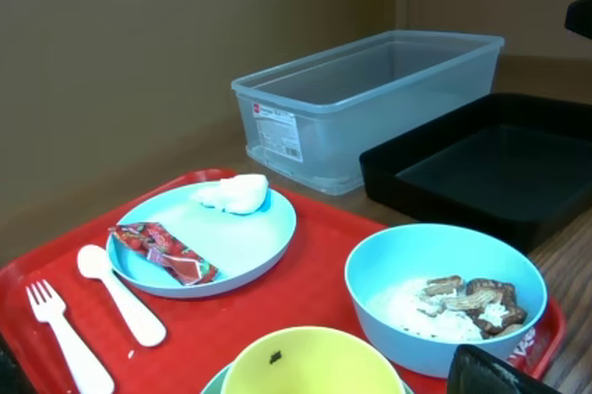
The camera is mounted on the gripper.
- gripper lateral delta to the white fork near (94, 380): Left: 10 cm
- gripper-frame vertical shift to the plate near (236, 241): Down: 15 cm
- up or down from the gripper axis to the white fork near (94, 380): Down
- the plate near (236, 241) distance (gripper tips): 35 cm
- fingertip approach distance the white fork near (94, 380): 16 cm
